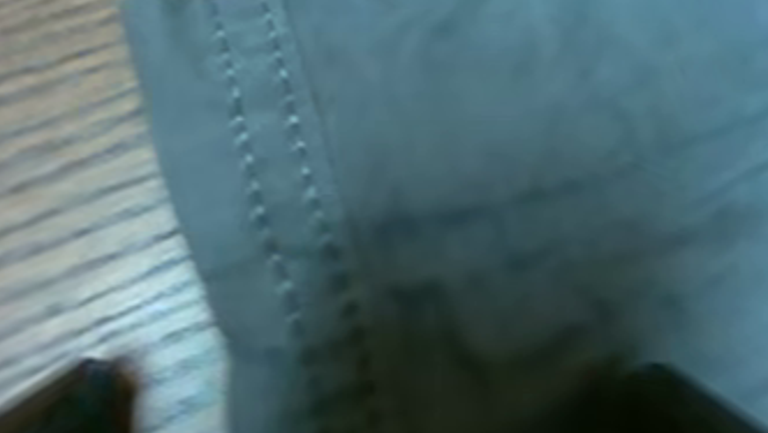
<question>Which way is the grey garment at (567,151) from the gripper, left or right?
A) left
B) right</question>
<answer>B</answer>
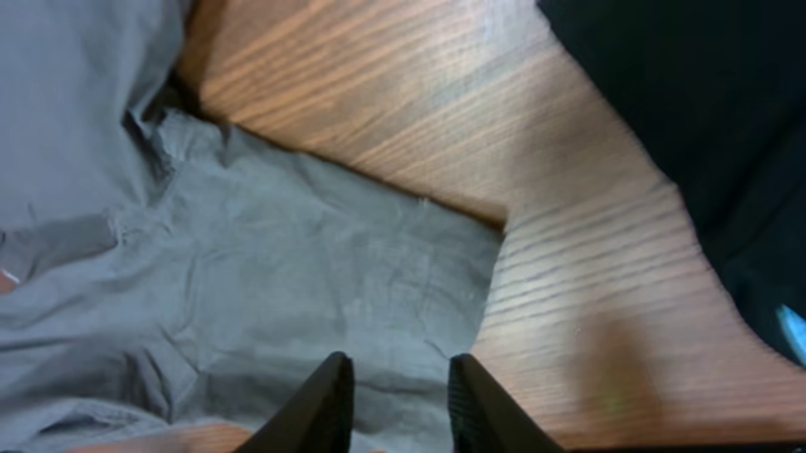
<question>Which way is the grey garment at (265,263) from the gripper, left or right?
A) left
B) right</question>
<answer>A</answer>
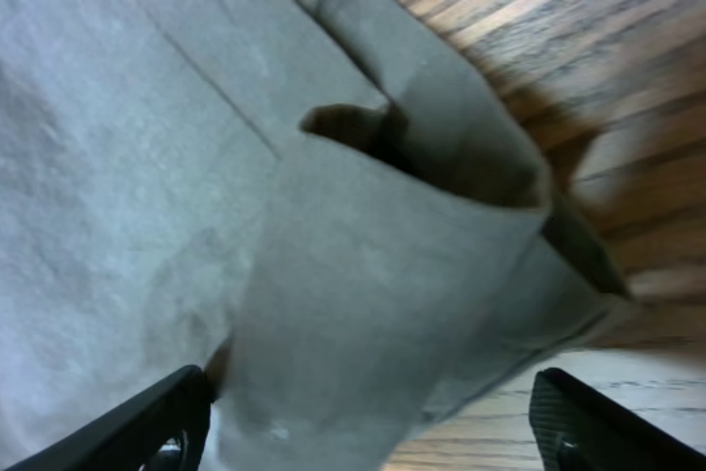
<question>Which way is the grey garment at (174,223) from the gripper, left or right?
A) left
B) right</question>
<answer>A</answer>
